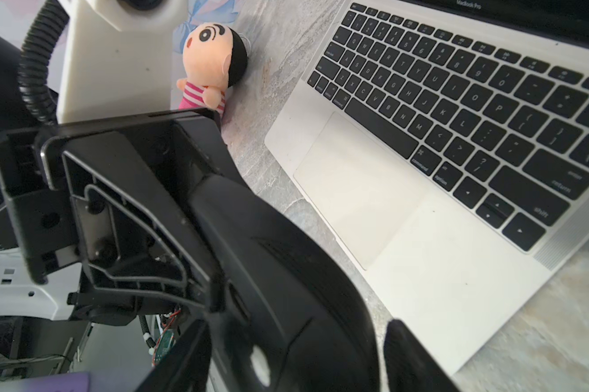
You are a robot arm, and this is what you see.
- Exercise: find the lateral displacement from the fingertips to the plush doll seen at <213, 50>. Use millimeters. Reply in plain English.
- The side-to-side move that centers the gripper on the plush doll seen at <213, 50> is 138 millimeters to the left.
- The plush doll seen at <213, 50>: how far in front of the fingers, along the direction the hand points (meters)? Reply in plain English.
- Depth-wise, along the approach, the plush doll seen at <213, 50> lies in front of the fingers by 0.426 meters.
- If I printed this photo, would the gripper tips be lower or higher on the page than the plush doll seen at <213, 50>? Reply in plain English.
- The gripper tips are lower in the photo.
